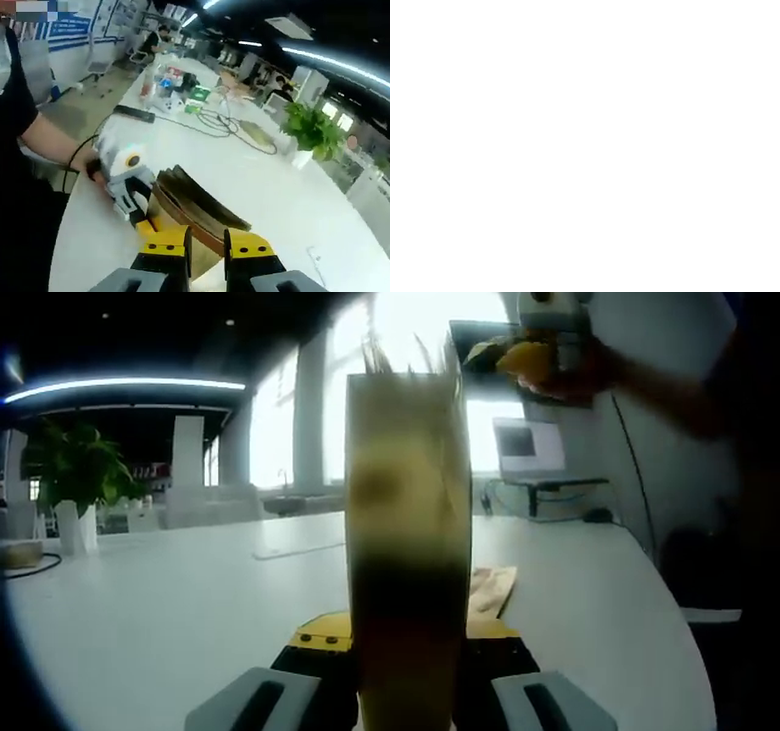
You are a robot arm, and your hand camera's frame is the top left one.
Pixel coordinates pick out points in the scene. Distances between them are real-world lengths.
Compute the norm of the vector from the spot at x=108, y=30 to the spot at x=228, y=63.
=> Roughly 394.2 centimeters.
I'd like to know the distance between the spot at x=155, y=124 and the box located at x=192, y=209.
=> Around 50.9 centimeters, point to point.
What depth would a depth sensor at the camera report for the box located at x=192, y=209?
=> 18.9 centimeters.
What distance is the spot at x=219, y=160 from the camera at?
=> The spot at x=219, y=160 sits about 60.5 centimeters away.
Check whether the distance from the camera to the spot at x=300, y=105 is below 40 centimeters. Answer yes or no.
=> no
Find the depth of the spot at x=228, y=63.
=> It's about 545.9 centimeters away.
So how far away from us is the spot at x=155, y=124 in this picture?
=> Roughly 65.4 centimeters from the viewpoint.
